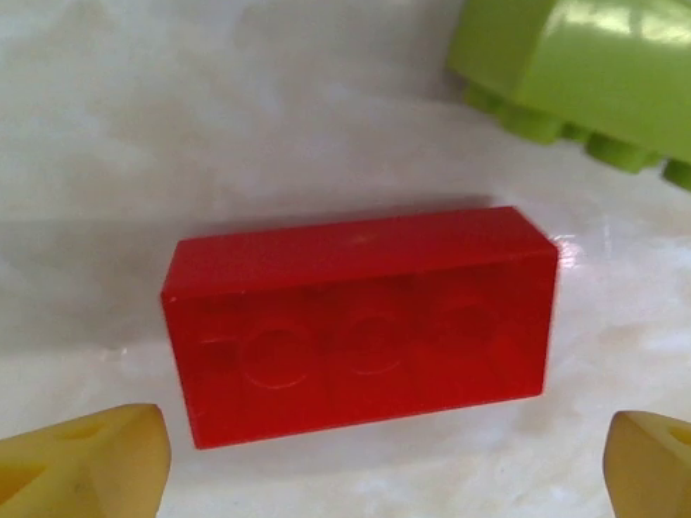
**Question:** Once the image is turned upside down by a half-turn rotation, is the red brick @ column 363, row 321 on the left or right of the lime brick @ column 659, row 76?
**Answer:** right

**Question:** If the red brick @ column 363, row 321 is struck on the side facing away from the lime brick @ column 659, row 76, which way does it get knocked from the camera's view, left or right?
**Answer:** right

